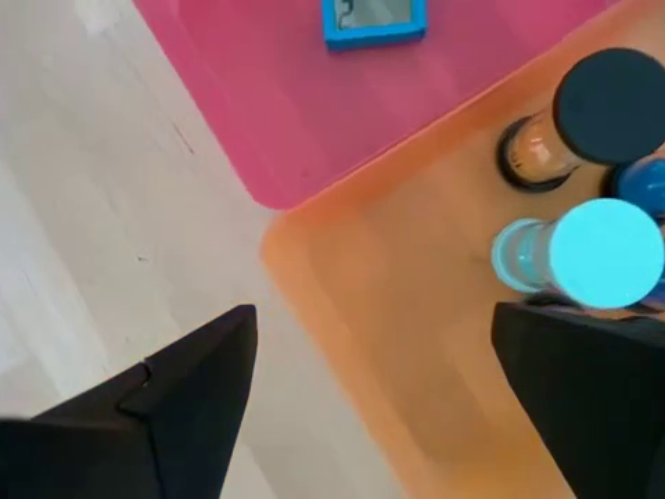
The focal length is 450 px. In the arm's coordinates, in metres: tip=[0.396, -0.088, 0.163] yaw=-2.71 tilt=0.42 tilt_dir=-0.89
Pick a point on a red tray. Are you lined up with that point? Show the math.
Red tray: pixel (272, 96)
Where the gripper would land: (385, 291)
Gap right in the image ≈ -0.073 m
Gap up in the image ≈ 0.125 m
Image right, in the arm's axes = (cos(yaw), sin(yaw)) = (cos(-2.71), sin(-2.71)) = (-0.908, -0.418)
Image up, in the arm's axes = (-sin(yaw), cos(yaw)) = (0.418, -0.908)
Move = gap right × image right + gap up × image up = -0.073 × (-0.908, -0.418) + 0.125 × (0.418, -0.908) = (0.119, -0.083) m
New position = tip + move = (0.396, -0.088) + (0.119, -0.083) = (0.515, -0.171) m
Length of the move = √(0.119² + (-0.083)²) = 0.145 m
Lined up (within 0.02 m)? 0.145 ≥ 0.02, so no
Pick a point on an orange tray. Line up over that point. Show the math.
Orange tray: pixel (398, 345)
Where the gripper would land: (385, 291)
Gap right in the image ≈ 0.007 m
Gap up in the image ≈ -0.034 m
Image right, in the arm's axes = (cos(yaw), sin(yaw)) = (cos(-2.71), sin(-2.71)) = (-0.908, -0.418)
Image up, in the arm's axes = (-sin(yaw), cos(yaw)) = (0.418, -0.908)
Move = gap right × image right + gap up × image up = 0.007 × (-0.908, -0.418) + (-0.034) × (0.418, -0.908) = (-0.021, 0.028) m
New position = tip + move = (0.396, -0.088) + (-0.021, 0.028) = (0.375, -0.060) m
Length of the move = √((-0.021)² + 0.028²) = 0.035 m
Already lined up (within 0.02 m)? 0.035 ≥ 0.02, so no
